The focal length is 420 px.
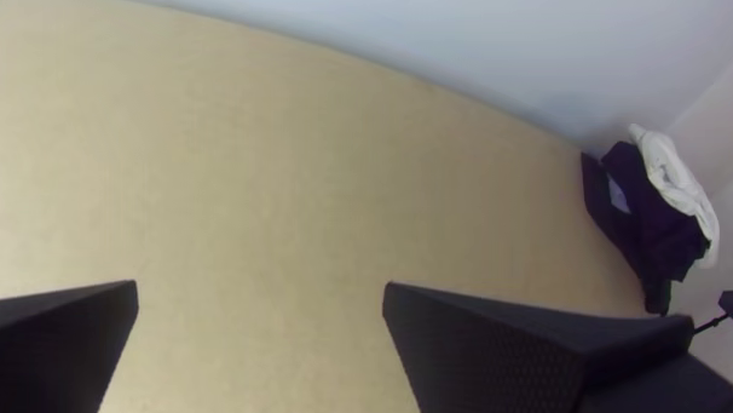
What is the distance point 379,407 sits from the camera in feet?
1.073

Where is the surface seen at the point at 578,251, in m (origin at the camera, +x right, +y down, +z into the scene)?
(0.353, 0.074, 0.619)

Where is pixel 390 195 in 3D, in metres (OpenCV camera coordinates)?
(0.026, -0.011, 0.450)

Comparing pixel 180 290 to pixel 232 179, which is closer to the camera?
pixel 180 290

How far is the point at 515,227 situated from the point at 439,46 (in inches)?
13.39

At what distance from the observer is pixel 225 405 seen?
26.5 cm

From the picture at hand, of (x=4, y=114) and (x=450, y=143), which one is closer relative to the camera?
(x=4, y=114)

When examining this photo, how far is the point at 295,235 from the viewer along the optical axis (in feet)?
1.198

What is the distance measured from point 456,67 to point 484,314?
0.732 metres

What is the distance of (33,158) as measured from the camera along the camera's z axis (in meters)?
0.263

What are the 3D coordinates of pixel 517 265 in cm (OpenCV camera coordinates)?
(19.7, 7.5, 51.0)

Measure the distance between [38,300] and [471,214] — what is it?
48.7cm

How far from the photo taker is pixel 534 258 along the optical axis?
0.539 meters

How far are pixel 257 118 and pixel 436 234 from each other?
229mm

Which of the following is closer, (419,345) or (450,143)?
(419,345)

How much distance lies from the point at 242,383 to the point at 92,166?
0.710ft

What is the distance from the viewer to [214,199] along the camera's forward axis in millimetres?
340

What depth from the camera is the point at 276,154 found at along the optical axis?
0.398 meters

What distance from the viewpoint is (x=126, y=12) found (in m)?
0.390

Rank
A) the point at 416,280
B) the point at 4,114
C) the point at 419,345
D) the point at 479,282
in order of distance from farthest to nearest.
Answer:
the point at 479,282
the point at 416,280
the point at 4,114
the point at 419,345

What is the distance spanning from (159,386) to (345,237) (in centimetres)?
21.2

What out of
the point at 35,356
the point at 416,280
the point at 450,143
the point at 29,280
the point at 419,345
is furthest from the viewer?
the point at 450,143

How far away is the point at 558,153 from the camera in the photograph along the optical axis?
745 millimetres
